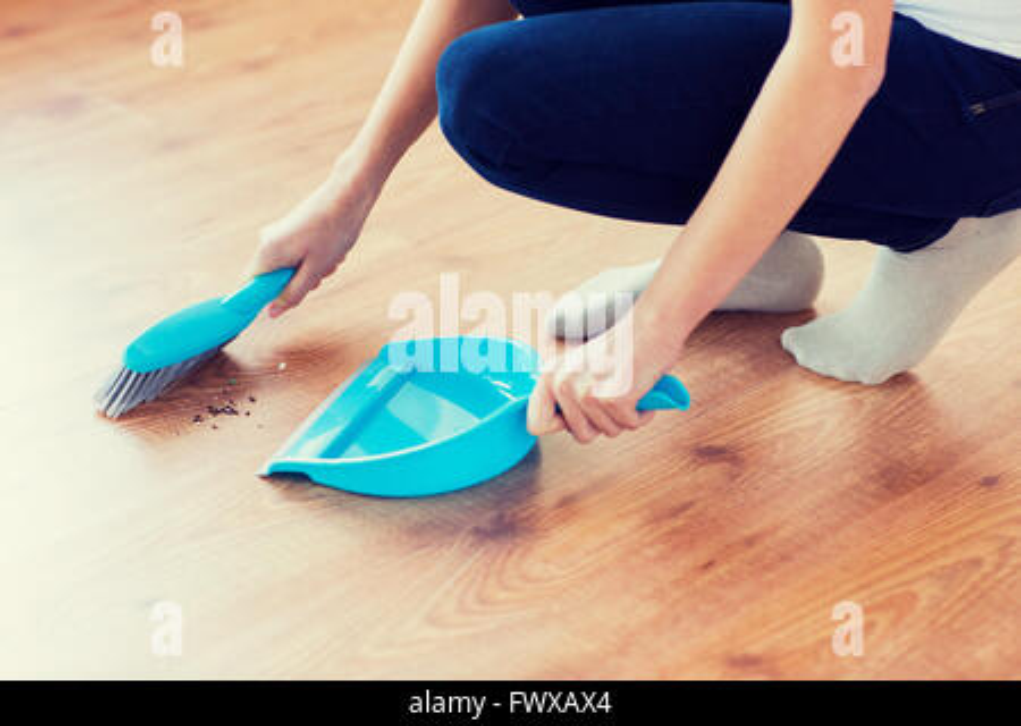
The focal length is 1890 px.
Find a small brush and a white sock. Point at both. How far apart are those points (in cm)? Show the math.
Small brush: at (184, 343), depth ≈ 138.6 cm
White sock: at (752, 293), depth ≈ 147.8 cm
Gap in the image plane ≈ 43.0 cm
Depth gap = 147.8 - 138.6 = 9.2 cm
Total distance = √(gap in the image plane² + depth gap²) = √(43.0² + 9.2²) = 44.0 cm
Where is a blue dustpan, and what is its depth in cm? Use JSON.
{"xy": [429, 420], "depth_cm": 135.9}
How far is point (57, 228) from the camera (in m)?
1.650
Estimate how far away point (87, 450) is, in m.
1.361
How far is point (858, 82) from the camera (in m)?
1.171
